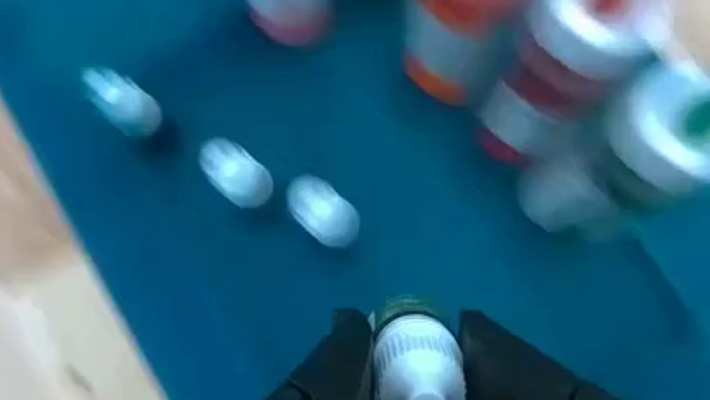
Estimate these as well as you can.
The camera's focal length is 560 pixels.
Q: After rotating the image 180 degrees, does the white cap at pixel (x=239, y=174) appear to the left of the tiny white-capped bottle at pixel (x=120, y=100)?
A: yes
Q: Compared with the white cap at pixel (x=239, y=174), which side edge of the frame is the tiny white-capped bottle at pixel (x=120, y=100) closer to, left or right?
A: left
